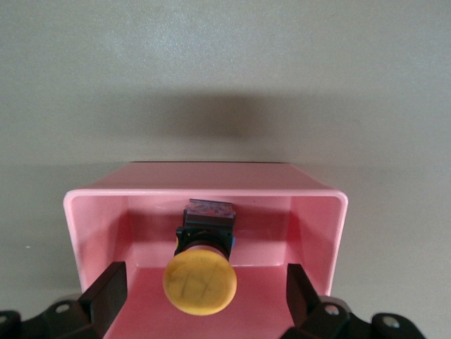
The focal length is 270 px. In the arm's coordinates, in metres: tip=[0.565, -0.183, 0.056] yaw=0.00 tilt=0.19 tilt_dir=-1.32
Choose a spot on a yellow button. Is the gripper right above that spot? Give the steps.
Yellow button: at (200, 281)
Where the gripper would land: (209, 270)
Error right in the image ~ -0.004 m
Error up in the image ~ 0.010 m (measured in the arm's xy plane; from this camera angle, the point appears below the landing spot)
Image right, in the arm's axes = (cos(yaw), sin(yaw)) = (cos(0.00), sin(0.00)) = (1.000, 0.000)
Image up, in the arm's axes = (-sin(yaw), cos(yaw)) = (0.000, 1.000)
Move = error right * image right + error up * image up = -0.004 * (1.000, 0.000) + 0.010 * (0.000, 1.000) = (-0.004, 0.010) m
Target = tip + move = (0.565, -0.183) + (-0.004, 0.010) = (0.561, -0.173) m
Distance to move = sqrt((-0.004)**2 + 0.010**2) = 0.011 m
Lined up (within 0.02 m)? 0.011 < 0.02, so yes
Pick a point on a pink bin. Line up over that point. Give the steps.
Pink bin: at (99, 212)
Where the gripper would land: (209, 270)
Error right in the image ~ -0.065 m
Error up in the image ~ 0.034 m
Image right, in the arm's axes = (cos(yaw), sin(yaw)) = (cos(0.00), sin(0.00)) = (1.000, 0.000)
Image up, in the arm's axes = (-sin(yaw), cos(yaw)) = (0.000, 1.000)
Move = error right * image right + error up * image up = -0.065 * (1.000, 0.000) + 0.034 * (0.000, 1.000) = (-0.065, 0.034) m
Target = tip + move = (0.565, -0.183) + (-0.065, 0.034) = (0.500, -0.149) m
Distance to move = sqrt((-0.065)**2 + 0.034**2) = 0.073 m
Lined up before the move (within 0.02 m)? 0.073 >= 0.02, so no
